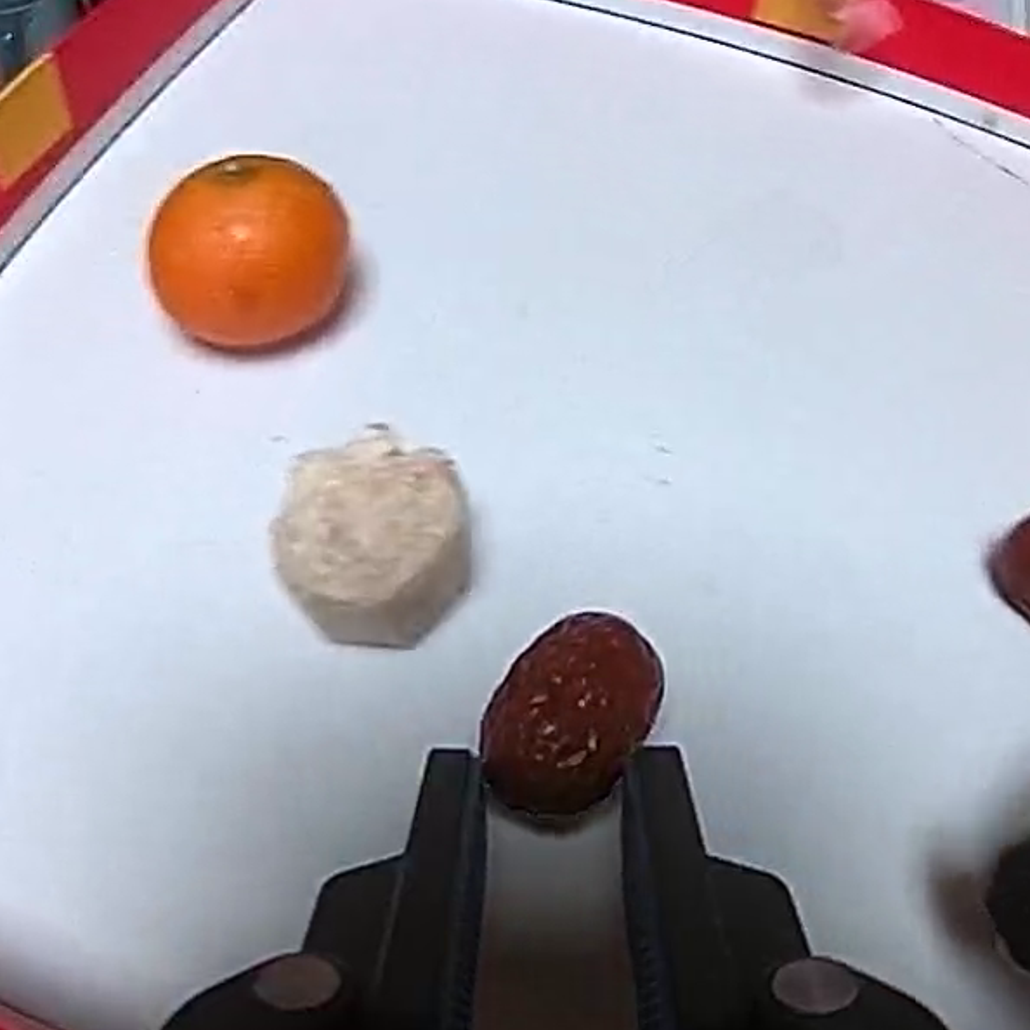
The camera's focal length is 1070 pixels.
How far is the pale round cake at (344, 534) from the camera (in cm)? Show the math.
Physical span ≈ 2.4 cm
Opposite edges: (271, 530), (470, 542)
Span in pixels = √((470 - 271)² + (542 - 530)²) = 199 px
Depth = focal length × physical span / span in pixels = 1070 × 2.4 / 199 = 12.9 cm
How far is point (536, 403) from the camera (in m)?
0.165
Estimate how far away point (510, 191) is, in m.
0.196
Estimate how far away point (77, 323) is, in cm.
16.6
